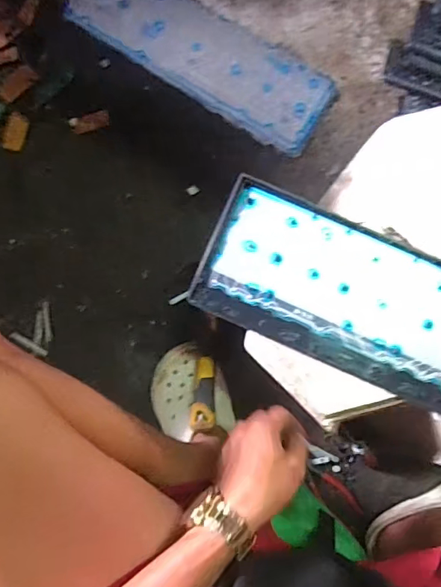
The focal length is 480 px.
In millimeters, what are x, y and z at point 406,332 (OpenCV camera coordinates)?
(190, 40, 475)

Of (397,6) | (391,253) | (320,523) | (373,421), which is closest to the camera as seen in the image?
(391,253)

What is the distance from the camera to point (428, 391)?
46.5cm

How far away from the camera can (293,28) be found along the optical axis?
0.796 meters

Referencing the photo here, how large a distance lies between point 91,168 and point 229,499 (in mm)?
577

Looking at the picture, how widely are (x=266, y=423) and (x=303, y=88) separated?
1.826ft

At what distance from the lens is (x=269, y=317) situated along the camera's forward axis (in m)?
0.491

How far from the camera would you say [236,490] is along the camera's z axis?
0.401 metres

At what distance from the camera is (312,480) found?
0.685m

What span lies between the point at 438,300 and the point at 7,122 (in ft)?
2.278

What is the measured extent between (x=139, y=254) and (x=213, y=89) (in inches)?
10.92

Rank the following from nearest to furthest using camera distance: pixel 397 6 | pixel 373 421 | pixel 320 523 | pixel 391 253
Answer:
pixel 391 253, pixel 320 523, pixel 373 421, pixel 397 6

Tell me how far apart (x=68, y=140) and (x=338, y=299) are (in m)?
0.532

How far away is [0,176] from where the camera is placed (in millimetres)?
793

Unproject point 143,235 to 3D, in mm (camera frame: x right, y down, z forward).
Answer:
(-118, -88, 772)

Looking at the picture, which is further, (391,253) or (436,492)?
(436,492)

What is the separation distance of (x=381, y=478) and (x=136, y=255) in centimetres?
50.9

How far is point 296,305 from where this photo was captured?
49.1 cm

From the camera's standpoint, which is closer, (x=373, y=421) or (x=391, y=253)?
(x=391, y=253)

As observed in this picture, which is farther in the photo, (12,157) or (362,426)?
(12,157)

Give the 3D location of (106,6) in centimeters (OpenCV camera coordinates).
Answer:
(-17.4, -44.3, 81.3)

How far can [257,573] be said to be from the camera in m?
0.383

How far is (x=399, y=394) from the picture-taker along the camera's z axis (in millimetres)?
477
